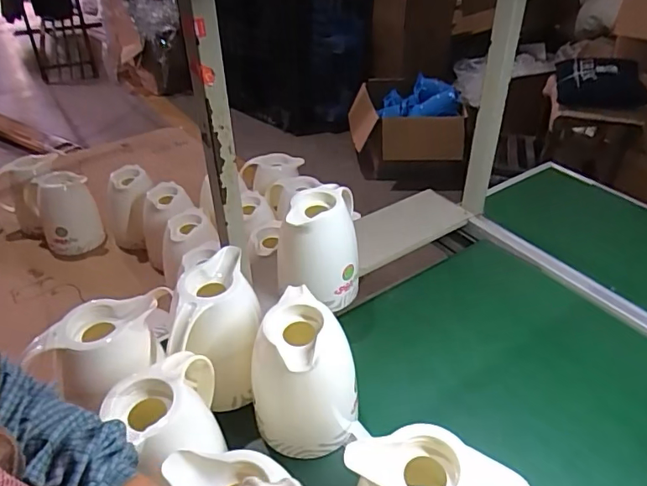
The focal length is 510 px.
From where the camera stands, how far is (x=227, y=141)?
2.254ft

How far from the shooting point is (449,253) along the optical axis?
1.170m

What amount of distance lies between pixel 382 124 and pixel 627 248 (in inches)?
69.23

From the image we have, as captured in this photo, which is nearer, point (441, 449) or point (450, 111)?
point (441, 449)

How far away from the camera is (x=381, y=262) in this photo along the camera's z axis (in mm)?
1040

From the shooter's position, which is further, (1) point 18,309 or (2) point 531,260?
(1) point 18,309

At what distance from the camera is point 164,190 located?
127.9cm

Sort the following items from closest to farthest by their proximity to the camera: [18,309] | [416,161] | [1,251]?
[18,309], [1,251], [416,161]

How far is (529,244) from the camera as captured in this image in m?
1.075

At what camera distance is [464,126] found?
2.603 m

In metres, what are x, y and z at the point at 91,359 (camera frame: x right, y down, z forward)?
(-0.285, 0.143, 0.630)

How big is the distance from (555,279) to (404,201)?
0.370 metres

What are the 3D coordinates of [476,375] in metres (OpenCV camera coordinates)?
(0.240, 0.208, 0.809)

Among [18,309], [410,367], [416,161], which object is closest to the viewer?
[410,367]

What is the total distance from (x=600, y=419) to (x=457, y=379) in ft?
0.674

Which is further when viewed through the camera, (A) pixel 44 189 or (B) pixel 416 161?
(B) pixel 416 161

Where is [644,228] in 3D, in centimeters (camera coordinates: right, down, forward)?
(66.4, -3.0, 106.9)

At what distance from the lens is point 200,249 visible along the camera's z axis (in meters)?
1.100

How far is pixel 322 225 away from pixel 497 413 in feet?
1.281

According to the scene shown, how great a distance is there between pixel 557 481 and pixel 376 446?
0.337 metres

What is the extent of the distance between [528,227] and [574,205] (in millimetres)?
106

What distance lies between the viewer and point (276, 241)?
3.661ft

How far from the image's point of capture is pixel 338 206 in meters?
0.848
